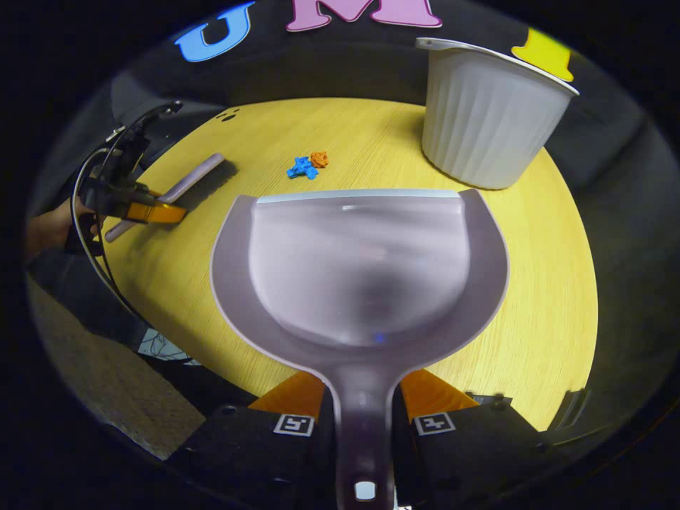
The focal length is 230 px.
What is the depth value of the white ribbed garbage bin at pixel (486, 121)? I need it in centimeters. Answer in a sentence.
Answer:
The distance from the camera to the white ribbed garbage bin at pixel (486, 121) is 17.6 cm.
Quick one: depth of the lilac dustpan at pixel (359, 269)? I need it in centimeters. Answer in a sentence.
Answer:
The range from the camera to the lilac dustpan at pixel (359, 269) is 18.4 cm.
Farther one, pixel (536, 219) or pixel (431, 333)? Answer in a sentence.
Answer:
In this photo, of pixel (536, 219) and pixel (431, 333), the more distant one is pixel (536, 219).
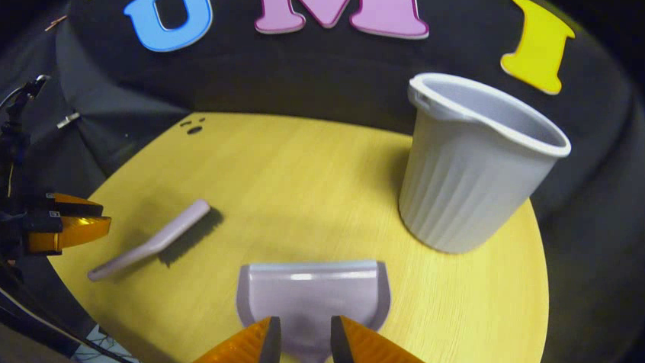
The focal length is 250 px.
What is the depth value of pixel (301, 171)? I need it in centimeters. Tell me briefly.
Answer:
The distance from the camera to pixel (301, 171) is 48.7 cm.
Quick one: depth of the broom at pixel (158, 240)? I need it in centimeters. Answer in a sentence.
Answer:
The range from the camera to the broom at pixel (158, 240) is 27.5 cm.
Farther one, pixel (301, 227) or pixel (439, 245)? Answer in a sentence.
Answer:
In this photo, of pixel (301, 227) and pixel (439, 245), the more distant one is pixel (301, 227).
